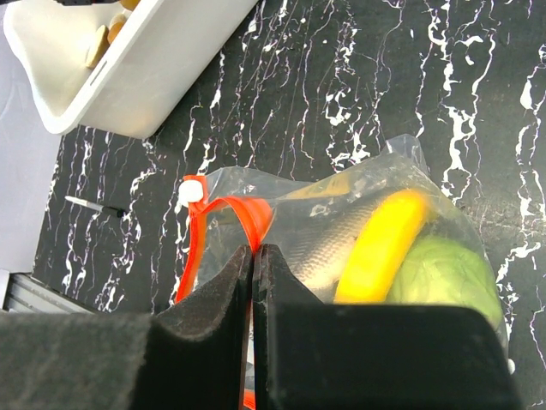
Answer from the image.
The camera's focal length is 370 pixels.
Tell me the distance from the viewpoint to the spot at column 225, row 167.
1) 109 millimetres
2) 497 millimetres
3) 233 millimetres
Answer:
2
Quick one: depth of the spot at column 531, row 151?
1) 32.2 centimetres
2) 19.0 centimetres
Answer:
1
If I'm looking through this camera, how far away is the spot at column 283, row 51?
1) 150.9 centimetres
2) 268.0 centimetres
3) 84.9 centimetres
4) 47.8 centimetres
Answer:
4
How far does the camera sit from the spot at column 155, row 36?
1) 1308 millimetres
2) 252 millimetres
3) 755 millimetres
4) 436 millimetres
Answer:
4
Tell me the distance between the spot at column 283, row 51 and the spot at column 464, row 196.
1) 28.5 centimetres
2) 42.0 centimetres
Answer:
1
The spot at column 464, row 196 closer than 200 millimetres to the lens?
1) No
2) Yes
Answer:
1
